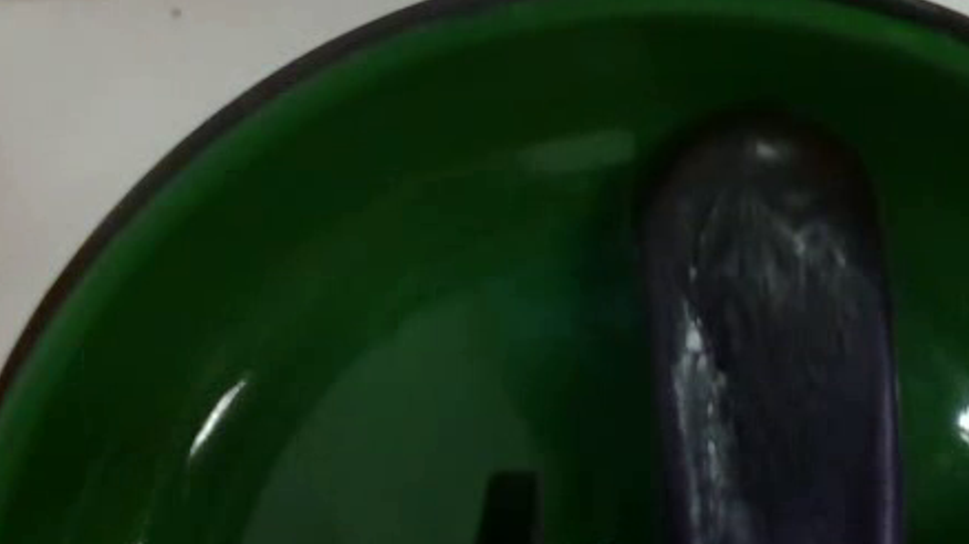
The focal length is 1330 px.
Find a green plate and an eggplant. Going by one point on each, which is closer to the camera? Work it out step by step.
Green plate: pixel (151, 436), depth ≈ 22.2 cm
Eggplant: pixel (773, 390), depth ≈ 19.8 cm
Comparison: 19.8 < 22.2
Closer: eggplant
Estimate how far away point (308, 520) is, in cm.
22.9
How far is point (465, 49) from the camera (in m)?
0.201
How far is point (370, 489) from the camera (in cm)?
22.8
